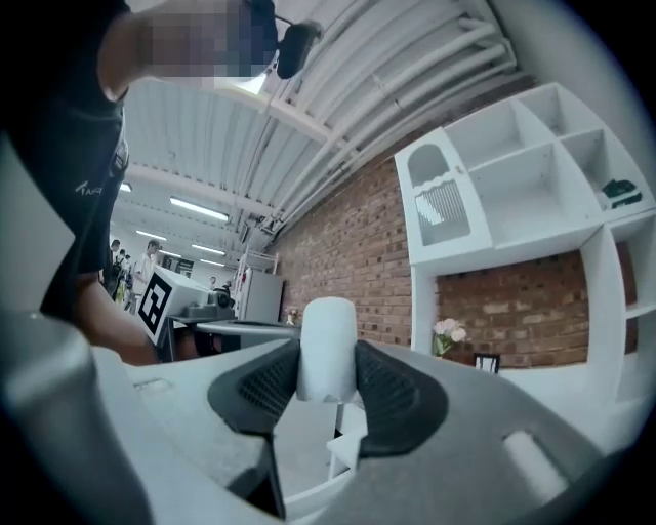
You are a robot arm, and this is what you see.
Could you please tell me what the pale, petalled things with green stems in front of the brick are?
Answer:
Flowers
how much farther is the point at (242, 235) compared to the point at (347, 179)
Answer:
2.0 m
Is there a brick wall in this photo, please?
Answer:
Yes, there is.
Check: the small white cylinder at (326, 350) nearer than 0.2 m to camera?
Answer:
yes
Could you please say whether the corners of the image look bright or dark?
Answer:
Dark, with heavy vignetting
